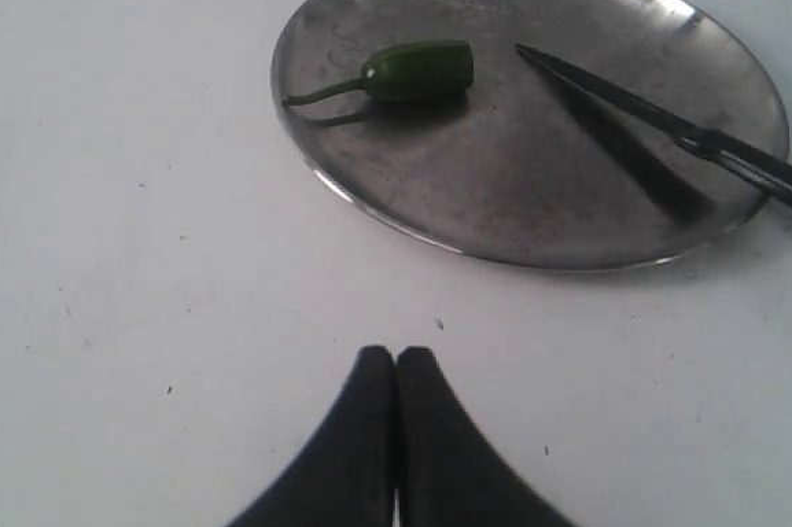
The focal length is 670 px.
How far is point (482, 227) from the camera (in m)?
0.285
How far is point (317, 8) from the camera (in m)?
0.375
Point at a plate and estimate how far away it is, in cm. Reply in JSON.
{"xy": [526, 192], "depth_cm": 30.0}
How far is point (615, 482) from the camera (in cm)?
21.2
